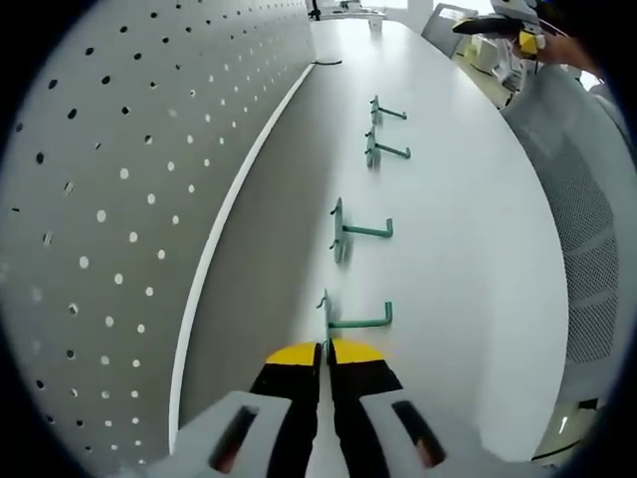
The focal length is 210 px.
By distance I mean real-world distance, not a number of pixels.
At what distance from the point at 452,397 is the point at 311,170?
216mm

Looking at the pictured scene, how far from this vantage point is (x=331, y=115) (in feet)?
0.721

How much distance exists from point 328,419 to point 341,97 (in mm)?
344

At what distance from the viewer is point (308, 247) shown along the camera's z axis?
15.2 cm

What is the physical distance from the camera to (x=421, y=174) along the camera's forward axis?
16.7 cm

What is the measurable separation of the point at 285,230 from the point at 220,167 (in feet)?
0.260

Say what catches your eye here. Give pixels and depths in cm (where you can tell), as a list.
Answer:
- perforated mounting board (109, 199)
- white table (468, 219): 14.3 cm

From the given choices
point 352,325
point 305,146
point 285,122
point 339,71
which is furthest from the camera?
point 339,71

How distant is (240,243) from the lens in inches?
6.33

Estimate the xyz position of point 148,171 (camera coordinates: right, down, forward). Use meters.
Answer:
(-0.101, -0.042, 0.087)

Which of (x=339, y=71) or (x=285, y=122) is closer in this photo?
(x=285, y=122)

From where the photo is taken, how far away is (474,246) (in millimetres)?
133

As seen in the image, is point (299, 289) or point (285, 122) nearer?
point (299, 289)

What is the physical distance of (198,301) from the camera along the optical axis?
145mm

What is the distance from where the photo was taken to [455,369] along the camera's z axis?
0.329 ft

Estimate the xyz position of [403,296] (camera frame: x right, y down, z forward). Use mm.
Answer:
(54, 35, 128)

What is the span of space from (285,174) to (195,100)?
10.6cm

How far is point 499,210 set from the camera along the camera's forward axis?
142mm
